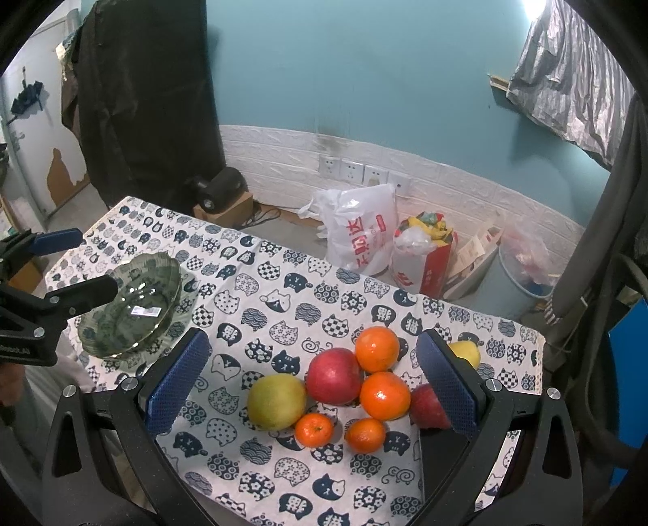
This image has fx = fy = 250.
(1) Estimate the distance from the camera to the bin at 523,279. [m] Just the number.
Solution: 0.51
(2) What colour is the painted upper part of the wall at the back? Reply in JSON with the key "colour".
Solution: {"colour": "light blue"}
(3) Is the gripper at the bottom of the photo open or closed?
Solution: It is open.
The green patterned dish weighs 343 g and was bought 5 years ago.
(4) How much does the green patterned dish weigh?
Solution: 343 g
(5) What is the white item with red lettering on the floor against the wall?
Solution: It is a plastic bag.
